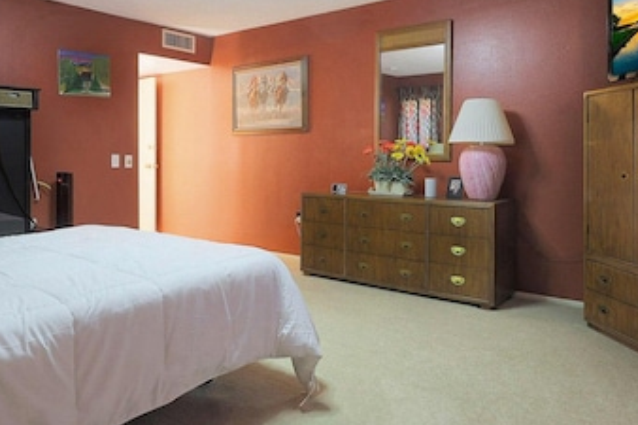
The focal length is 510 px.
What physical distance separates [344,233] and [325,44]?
6.09ft

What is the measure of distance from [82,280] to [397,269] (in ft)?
9.09

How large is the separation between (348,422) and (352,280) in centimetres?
224

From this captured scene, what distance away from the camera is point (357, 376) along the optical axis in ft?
8.58

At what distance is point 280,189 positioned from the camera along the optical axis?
17.6 feet

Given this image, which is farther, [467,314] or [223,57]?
[223,57]

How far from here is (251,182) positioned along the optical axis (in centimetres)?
554

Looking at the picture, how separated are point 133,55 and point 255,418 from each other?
3898mm

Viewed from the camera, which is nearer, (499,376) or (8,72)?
(499,376)

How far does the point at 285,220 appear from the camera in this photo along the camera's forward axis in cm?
537

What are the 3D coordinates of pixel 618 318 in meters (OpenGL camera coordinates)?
(1.69, -0.58, -3.14)

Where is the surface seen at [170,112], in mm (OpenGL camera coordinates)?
(-1865, 1261, -6213)

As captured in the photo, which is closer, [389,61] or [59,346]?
[59,346]

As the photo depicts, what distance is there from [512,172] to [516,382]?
189cm

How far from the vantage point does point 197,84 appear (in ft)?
19.3

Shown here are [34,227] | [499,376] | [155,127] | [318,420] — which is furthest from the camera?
[155,127]

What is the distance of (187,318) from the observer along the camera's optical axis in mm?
1870

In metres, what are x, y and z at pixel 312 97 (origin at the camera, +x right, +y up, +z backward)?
(-0.08, 1.15, -5.01)

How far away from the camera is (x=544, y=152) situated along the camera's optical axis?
3.89 meters

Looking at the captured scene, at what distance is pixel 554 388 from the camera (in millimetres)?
2569

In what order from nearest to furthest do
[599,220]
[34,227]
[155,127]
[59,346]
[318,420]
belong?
[59,346], [318,420], [599,220], [34,227], [155,127]

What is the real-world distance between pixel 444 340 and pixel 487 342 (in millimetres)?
245

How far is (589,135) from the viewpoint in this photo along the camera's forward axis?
3296 millimetres
